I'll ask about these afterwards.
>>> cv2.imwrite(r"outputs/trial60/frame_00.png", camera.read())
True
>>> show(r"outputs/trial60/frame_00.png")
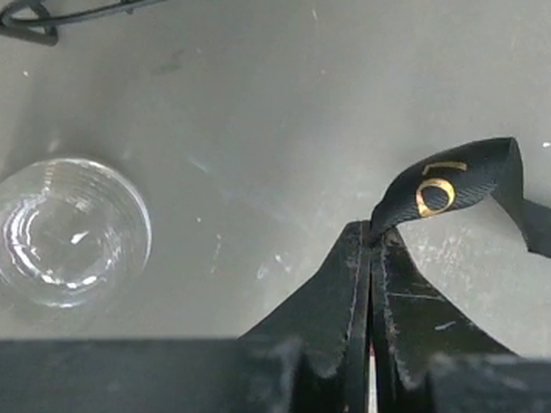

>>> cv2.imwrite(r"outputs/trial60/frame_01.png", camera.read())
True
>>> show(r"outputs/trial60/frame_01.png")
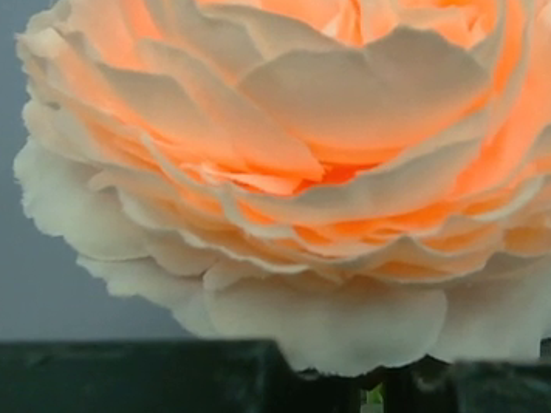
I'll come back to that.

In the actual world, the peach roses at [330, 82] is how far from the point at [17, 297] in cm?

roughly 63.0 centimetres

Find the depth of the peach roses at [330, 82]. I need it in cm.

Approximately 7.0 centimetres.

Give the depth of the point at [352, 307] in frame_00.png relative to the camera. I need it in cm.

About 9.3 centimetres from the camera.

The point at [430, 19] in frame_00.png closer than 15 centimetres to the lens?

No

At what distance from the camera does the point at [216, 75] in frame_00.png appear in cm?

28.7 centimetres or so.

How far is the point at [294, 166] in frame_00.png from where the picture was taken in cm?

Roughly 29.8 centimetres from the viewpoint.

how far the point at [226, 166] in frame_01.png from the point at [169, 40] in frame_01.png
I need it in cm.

Somewhere around 1.7 centimetres.

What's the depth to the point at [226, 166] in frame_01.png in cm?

The point at [226, 166] in frame_01.png sits about 7.8 centimetres away.

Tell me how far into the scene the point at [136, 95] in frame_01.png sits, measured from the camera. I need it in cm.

The depth is 7.8 centimetres.

